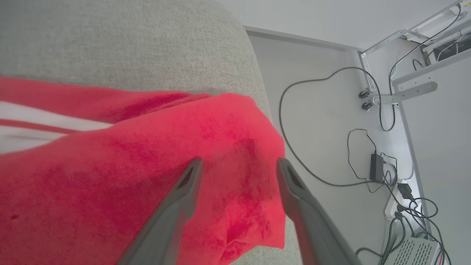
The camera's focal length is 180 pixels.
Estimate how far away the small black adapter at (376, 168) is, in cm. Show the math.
Actual span ≈ 10.8 cm
Opposite edges: (376, 154), (376, 182)
Span in pixels = 182 - 154 = 28 px
Distance from the camera = focal length × actual span / span in pixels = 180 × 10.8 / 28 = 69.4 cm
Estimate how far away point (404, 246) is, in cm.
70.8
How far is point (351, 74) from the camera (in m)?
0.747
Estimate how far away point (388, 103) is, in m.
0.711
